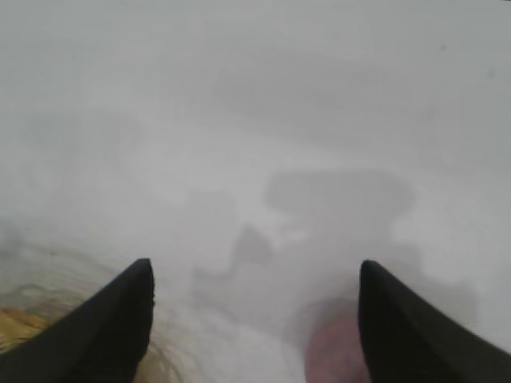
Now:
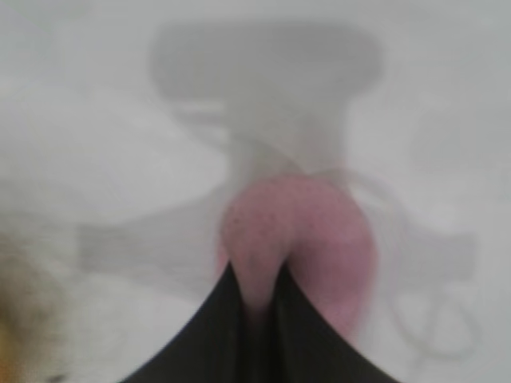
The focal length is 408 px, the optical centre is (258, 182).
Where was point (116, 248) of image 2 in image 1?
[230, 346]
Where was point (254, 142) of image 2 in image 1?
[327, 267]
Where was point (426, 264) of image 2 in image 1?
out of view
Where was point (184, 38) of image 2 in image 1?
[280, 201]
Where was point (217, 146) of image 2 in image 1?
[301, 270]
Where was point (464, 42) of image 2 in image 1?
[470, 199]
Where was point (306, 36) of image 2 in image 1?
[359, 197]
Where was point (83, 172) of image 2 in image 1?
[211, 289]
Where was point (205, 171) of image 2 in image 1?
[293, 289]
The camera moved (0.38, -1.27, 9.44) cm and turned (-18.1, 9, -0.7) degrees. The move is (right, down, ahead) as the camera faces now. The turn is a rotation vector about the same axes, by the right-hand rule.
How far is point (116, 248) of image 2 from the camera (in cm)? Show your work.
In image 1: (230, 346)
Lens distortion: small
Without the rotation = (230, 346) rotated by (18.1, -9, 0.7) degrees = (167, 210)
Disparity in x = 167 - 116 = 51 px
Pixels from centre = 167 - 258 = -91 px
Depth = (focal length * move right - pixels from centre * move ahead) / disparity = (408 * 0.38 - (-91) * 9.44) / 51 = (155.04 - (-859.04)) / 51 = 1014.08 / 51 = 19.9 cm
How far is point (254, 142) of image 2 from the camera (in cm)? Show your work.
In image 1: (327, 267)
Lens distortion: small
Without the rotation = (327, 267) rotated by (18.1, -9, 0.7) degrees = (261, 137)
Disparity in x = 261 - 254 = 7 px, too small to triangulate
Depth by eye ≈ 19.4 cm
